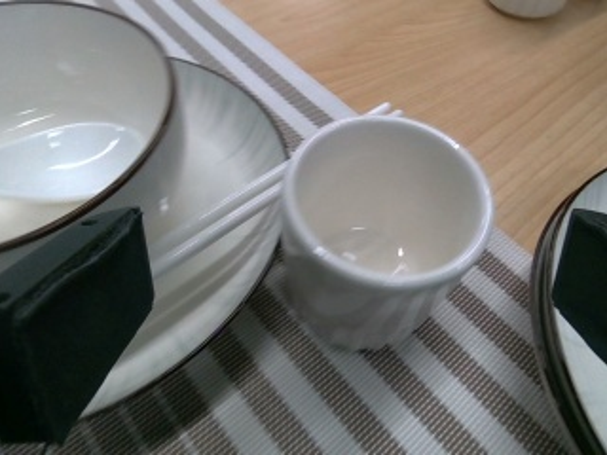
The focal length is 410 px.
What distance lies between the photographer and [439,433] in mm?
147

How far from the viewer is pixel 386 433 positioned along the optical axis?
0.15 m

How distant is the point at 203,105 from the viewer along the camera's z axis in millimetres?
211

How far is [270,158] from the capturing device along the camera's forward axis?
0.610ft

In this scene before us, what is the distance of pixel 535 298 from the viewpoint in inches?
5.39

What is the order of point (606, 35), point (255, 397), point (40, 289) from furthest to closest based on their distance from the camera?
point (606, 35) > point (255, 397) > point (40, 289)

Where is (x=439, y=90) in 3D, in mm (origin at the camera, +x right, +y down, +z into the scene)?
(85, -86, 251)

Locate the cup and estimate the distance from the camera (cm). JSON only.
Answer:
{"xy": [386, 226], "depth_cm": 17.6}

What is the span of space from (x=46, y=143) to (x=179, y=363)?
111 millimetres

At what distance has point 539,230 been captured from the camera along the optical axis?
7.67 inches

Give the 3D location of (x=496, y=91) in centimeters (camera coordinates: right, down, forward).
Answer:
(12.1, -8.5, 25.1)

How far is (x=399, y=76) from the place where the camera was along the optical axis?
0.26 metres

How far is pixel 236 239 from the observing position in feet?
0.59

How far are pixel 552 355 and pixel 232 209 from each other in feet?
0.39

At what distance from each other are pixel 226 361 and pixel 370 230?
0.266ft

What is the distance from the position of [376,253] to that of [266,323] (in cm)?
5.6

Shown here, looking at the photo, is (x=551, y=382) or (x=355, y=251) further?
(x=355, y=251)

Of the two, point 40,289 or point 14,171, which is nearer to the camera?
point 40,289
